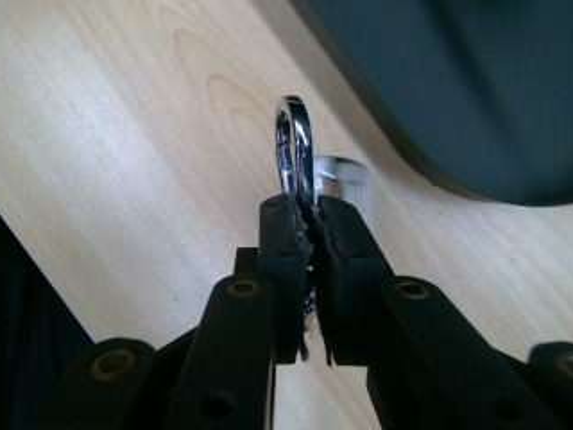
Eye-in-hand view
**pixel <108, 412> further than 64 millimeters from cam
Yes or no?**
no

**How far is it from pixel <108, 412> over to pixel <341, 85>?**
approx. 189 millimeters

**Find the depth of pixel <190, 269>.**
approx. 209 millimeters

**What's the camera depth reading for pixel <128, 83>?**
approx. 203 millimeters

